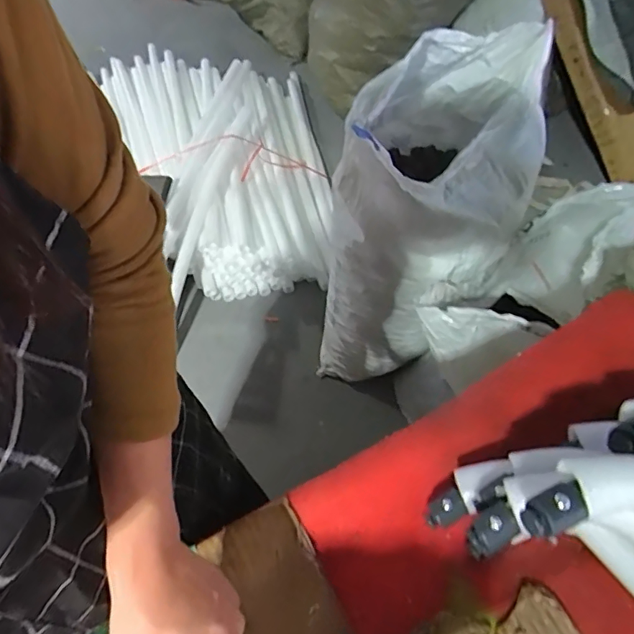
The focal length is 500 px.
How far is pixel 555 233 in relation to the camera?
39.51 inches

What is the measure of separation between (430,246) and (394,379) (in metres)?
0.519

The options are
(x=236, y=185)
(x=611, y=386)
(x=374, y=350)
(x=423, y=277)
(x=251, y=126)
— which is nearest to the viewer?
(x=611, y=386)

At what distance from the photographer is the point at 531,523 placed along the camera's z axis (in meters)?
0.288

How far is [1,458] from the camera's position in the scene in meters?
0.151

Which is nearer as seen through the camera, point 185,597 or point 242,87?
point 185,597

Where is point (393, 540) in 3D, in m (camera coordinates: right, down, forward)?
(0.064, 0.188, 0.417)

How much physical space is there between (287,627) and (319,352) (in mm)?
955

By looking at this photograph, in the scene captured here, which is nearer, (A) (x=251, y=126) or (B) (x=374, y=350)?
(B) (x=374, y=350)

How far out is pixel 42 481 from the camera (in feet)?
0.572

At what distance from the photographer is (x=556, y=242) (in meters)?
1.007

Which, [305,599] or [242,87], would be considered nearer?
[305,599]

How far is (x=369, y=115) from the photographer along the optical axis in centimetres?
74.1

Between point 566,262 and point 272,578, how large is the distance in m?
0.874

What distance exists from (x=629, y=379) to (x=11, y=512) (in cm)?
53.0

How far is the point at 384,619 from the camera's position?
38.7 centimetres

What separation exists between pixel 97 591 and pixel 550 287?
1.027 m

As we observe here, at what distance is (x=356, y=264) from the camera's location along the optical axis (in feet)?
2.976

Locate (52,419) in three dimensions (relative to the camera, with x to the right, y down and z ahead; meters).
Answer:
(-0.094, 0.036, 0.176)

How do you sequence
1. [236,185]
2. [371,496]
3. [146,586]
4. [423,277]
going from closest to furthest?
[146,586]
[371,496]
[423,277]
[236,185]

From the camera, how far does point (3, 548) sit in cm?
16.6

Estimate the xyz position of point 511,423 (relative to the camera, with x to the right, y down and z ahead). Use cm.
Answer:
(18.1, 9.9, 46.2)

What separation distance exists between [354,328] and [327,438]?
1.067 ft
